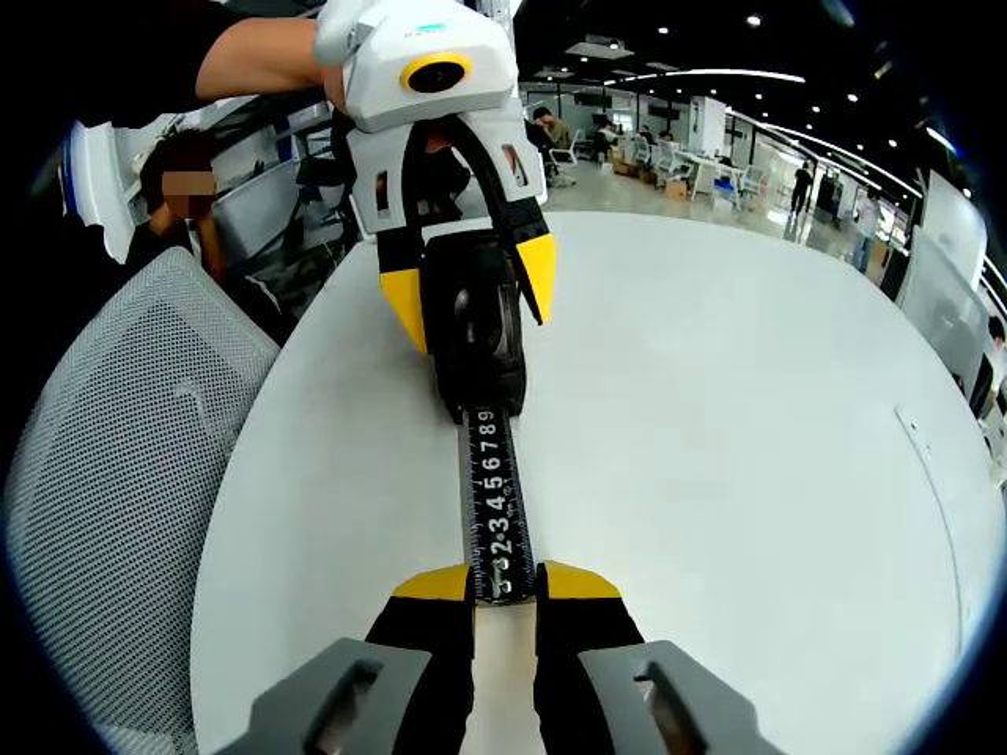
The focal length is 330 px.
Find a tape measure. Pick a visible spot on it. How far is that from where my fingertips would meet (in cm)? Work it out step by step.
Where the fingertips would meet: pixel (518, 551), depth ≈ 12.5 cm
Tape measure: pixel (501, 557), depth ≈ 11.6 cm
Ahead = object depth - fingertip depth = 11.6 - 12.5 = -0.9 cm
Right of the fingertips ≈ -0.7 cm
Down from the fingertips ≈ -0.2 cm
Straight-line distance = sqrt(ahead^2 + right^2 + down^2) = sqrt((-0.9)^2 + (-0.7)^2 + (-0.2)^2) = 1.2 cm
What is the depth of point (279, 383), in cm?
23.1
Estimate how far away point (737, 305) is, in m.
0.252
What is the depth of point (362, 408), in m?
0.199
